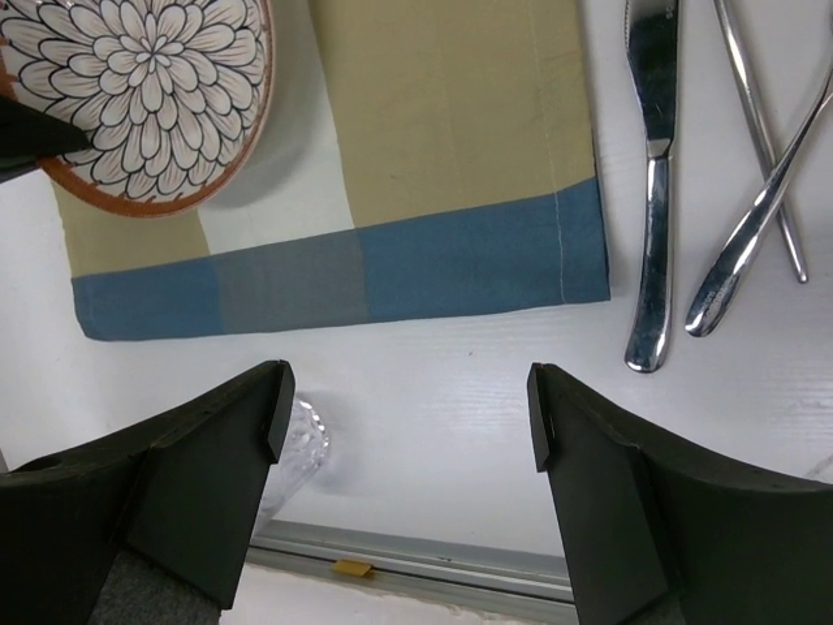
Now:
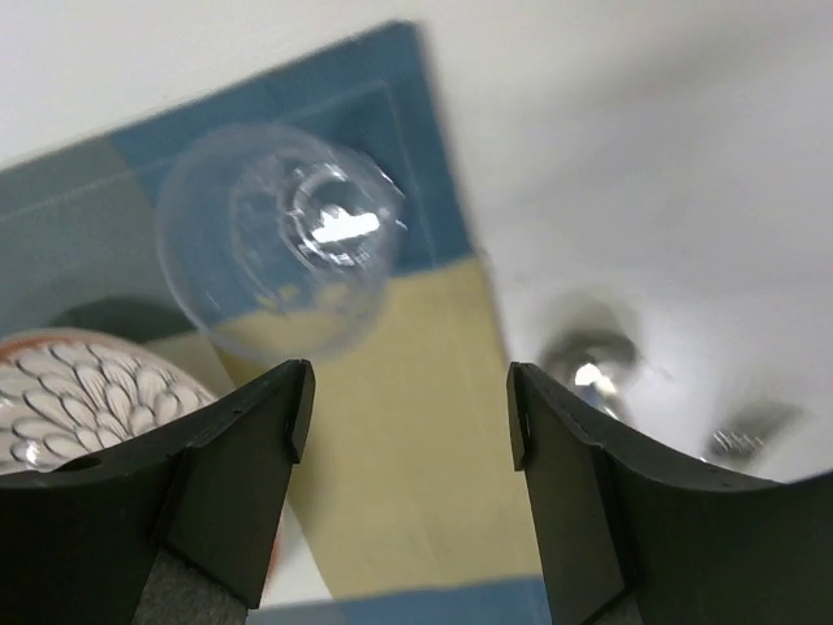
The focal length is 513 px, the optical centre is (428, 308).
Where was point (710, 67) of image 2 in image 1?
out of view
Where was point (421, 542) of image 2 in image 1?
[456, 150]
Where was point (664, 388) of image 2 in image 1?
out of view
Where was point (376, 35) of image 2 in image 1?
out of view
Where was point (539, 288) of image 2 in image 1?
out of view
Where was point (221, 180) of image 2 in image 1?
out of view
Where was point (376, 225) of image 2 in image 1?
out of view
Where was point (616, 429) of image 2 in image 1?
on the gripper
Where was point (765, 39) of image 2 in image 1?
out of view
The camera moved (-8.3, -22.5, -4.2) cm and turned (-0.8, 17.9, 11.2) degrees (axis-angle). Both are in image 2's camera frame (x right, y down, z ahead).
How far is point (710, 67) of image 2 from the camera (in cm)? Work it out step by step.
In image 1: out of view, so can't triangulate
Depth ~ 21.6 cm
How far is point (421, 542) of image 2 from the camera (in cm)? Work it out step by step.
In image 1: (456, 150)
Lens distortion: small
Without the rotation = (456, 150) rotated by (0.8, -17.9, -11.2) degrees = (259, 149)
Parallax in y = 149 - 542 = -393 px
Pixels from centre = 149 - 308 = -159 px
Depth = (focal length * move down - pixels from centre * move ahead) / parallax = (513 * (-22.5) - (-159) * (-4.2)) / (-393) = (-11542.5 - 667.8) / (-393) = -12210.3 / (-393) = 31.1 cm
